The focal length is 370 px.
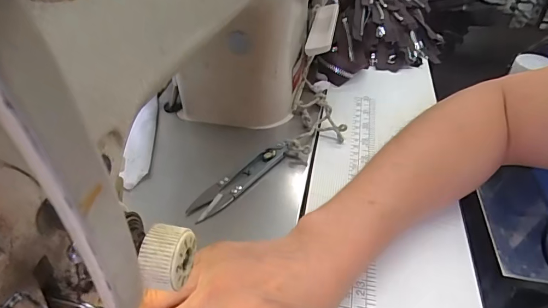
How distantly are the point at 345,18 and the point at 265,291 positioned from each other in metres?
0.416

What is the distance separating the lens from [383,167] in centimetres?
25.8

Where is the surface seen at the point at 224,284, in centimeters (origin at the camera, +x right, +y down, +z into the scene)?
(-2.4, 6.4, 18.3)

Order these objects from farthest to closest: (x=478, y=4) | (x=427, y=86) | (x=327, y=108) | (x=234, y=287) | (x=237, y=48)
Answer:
(x=478, y=4), (x=427, y=86), (x=327, y=108), (x=237, y=48), (x=234, y=287)

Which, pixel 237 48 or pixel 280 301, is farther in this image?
pixel 237 48

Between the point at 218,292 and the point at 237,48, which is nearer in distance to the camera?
the point at 218,292

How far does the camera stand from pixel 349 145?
1.147ft

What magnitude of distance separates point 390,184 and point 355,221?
0.039 metres

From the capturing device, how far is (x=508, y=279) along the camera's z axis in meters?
0.531

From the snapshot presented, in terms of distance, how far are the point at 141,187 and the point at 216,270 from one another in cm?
14.7

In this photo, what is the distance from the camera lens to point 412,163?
260 mm

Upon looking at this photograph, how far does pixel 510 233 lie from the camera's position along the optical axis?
0.601 meters

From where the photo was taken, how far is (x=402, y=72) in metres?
0.455

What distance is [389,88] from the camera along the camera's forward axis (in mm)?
428

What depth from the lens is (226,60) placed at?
320 mm

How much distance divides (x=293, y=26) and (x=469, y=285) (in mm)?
275

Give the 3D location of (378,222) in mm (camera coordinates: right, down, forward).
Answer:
(63, 42, 227)

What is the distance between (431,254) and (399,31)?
32.3 centimetres

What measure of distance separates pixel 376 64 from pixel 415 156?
0.754ft

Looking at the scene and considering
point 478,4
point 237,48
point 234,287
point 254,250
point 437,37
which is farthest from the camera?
point 478,4

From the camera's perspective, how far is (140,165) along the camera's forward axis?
32.3 centimetres

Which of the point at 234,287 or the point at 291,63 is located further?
the point at 291,63

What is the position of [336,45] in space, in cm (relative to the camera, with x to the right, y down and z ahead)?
(8.1, -14.1, 48.6)
